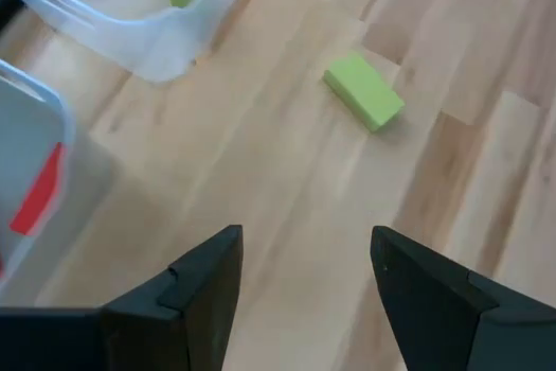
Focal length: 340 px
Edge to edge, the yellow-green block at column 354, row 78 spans thirty-three millimetres.
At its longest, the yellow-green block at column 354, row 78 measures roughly sixty millimetres.
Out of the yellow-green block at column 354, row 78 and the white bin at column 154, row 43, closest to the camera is the white bin.
